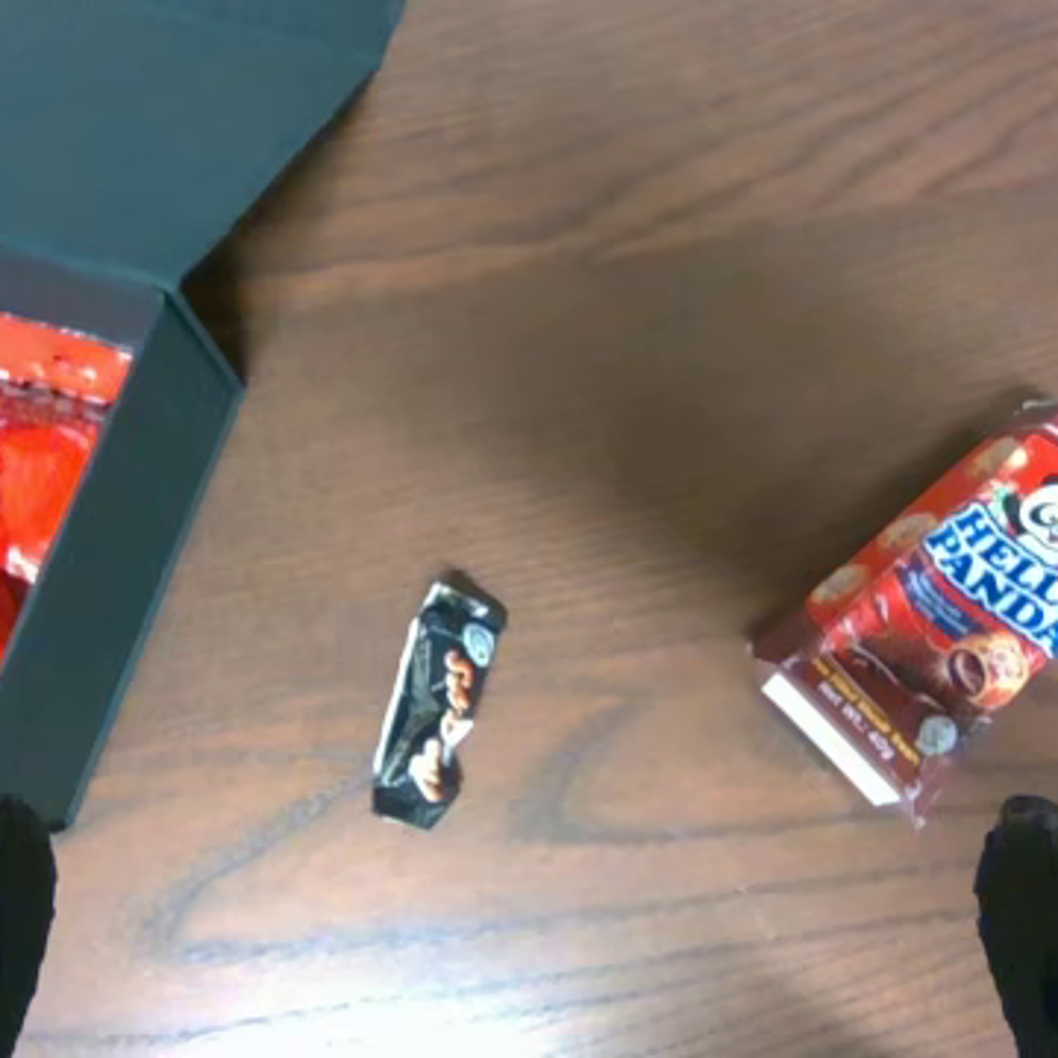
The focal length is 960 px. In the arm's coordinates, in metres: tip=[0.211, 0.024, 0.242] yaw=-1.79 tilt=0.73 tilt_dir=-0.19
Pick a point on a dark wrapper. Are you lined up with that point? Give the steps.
Dark wrapper: pixel (456, 627)
Going straight down, the gripper lands at: (534, 837)
Gap right in the image ≈ -0.027 m
Gap up in the image ≈ 0.071 m
Image right, in the arm's axes = (cos(yaw), sin(yaw)) = (cos(-1.79), sin(-1.79)) = (-0.217, -0.976)
Image up, in the arm's axes = (-sin(yaw), cos(yaw)) = (0.976, -0.217)
Move = gap right × image right + gap up × image up = -0.027 × (-0.217, -0.976) + 0.071 × (0.976, -0.217) = (0.075, 0.011) m
New position = tip + move = (0.211, 0.024) + (0.075, 0.011) = (0.286, 0.035) m
Length of the move = √(0.075² + 0.011²) = 0.076 m
Lined up (within 0.02 m)? 0.076 ≥ 0.02, so no
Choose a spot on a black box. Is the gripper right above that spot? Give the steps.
Black box: pixel (7, 160)
Going straight down, the gripper lands at: (534, 837)
Gap right in the image ≈ -0.183 m
Gap up in the image ≈ 0.224 m
Image right, in the arm's axes = (cos(yaw), sin(yaw)) = (cos(-1.79), sin(-1.79)) = (-0.217, -0.976)
Image up, in the arm's axes = (-sin(yaw), cos(yaw)) = (0.976, -0.217)
Move = gap right × image right + gap up × image up = -0.183 × (-0.217, -0.976) + 0.224 × (0.976, -0.217) = (0.258, 0.130) m
New position = tip + move = (0.211, 0.024) + (0.258, 0.130) = (0.469, 0.154) m
Length of the move = √(0.258² + 0.130²) = 0.289 m
Lined up (within 0.02 m)? 0.289 ≥ 0.02, so no
